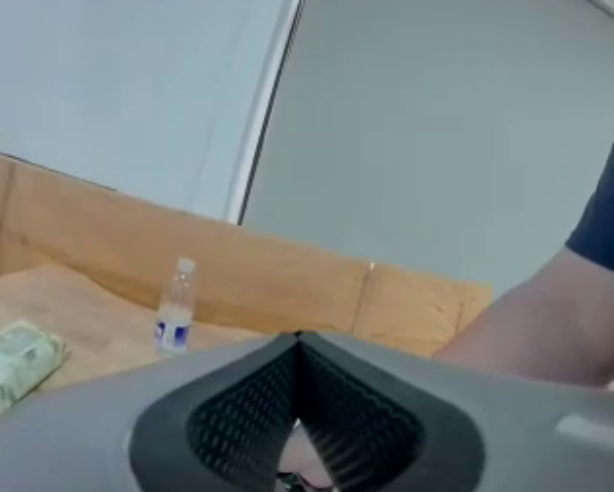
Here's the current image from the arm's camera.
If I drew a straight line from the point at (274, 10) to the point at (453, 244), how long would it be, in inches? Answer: around 41.8 inches
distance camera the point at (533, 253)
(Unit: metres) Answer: around 1.088 metres
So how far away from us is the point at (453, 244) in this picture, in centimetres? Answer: around 106.8 centimetres
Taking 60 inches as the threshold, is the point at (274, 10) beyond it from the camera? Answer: no
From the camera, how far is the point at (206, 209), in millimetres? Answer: around 841 millimetres
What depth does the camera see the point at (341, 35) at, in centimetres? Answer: around 94.3 centimetres
